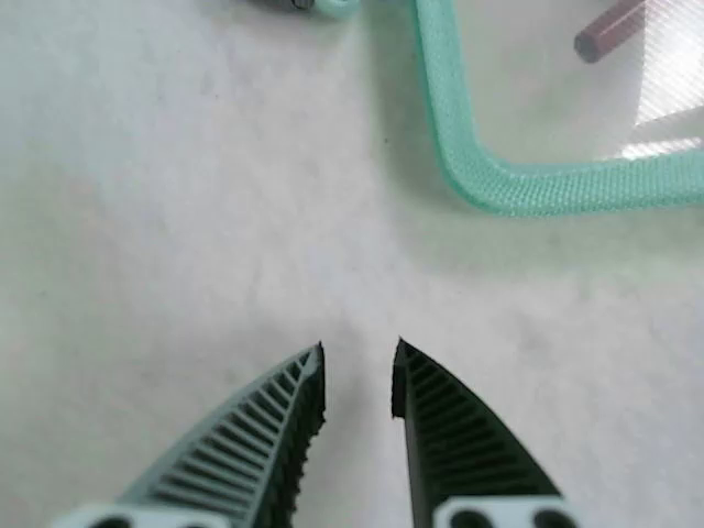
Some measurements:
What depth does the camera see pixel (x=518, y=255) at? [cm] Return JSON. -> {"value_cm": 17.6}
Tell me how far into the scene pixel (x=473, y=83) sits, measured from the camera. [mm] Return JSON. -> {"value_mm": 181}
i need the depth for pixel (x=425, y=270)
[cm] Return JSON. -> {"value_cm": 17.7}
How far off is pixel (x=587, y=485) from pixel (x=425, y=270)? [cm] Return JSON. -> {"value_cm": 9.0}
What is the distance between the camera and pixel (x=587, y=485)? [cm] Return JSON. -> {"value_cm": 16.7}
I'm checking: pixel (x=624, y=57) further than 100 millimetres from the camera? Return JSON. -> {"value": true}
